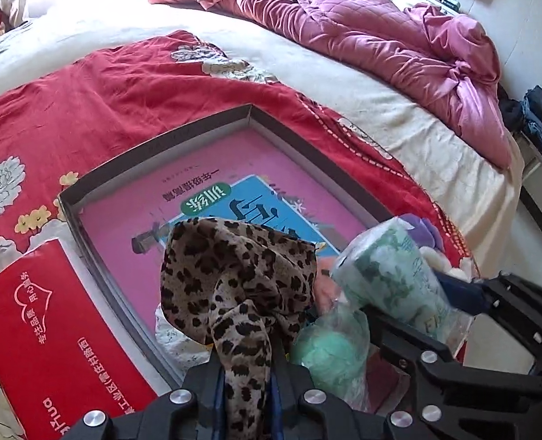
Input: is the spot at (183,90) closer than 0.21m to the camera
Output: No.
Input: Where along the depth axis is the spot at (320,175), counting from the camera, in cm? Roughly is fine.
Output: 29cm.
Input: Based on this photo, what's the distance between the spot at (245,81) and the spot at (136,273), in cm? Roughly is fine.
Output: 29cm.
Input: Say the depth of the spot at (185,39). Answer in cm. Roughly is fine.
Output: 47cm.
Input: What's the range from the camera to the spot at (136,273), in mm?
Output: 194mm.
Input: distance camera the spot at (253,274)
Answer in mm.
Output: 108mm.
